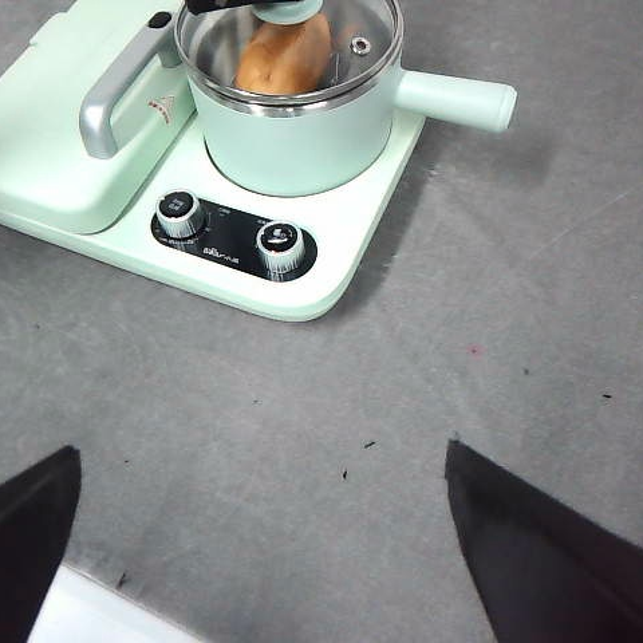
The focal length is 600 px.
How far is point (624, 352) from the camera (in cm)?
42.8
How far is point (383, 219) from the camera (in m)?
0.51
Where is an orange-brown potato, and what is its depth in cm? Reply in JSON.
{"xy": [283, 58], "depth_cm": 42.8}
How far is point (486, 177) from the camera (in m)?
0.52
